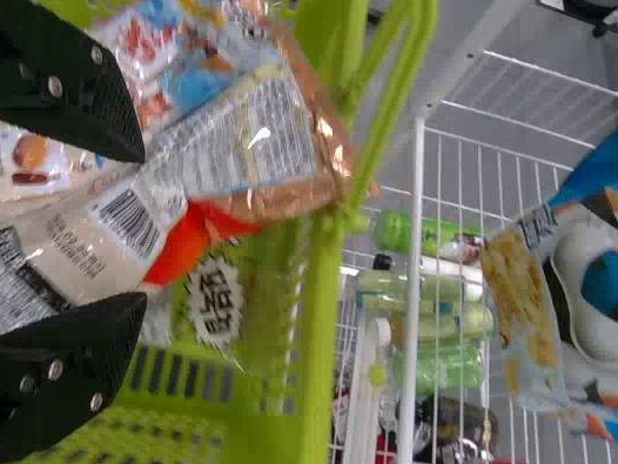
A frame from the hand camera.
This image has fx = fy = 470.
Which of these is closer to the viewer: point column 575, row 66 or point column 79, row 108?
Point column 79, row 108.
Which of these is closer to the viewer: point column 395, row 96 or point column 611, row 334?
Point column 395, row 96.
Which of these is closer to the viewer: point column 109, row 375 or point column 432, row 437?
Point column 109, row 375.
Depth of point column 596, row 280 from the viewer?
Approximately 34.3 centimeters.
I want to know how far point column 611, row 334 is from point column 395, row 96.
Approximately 26.6 centimeters.
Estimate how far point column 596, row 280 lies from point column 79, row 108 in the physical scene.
Approximately 35.6 centimeters.
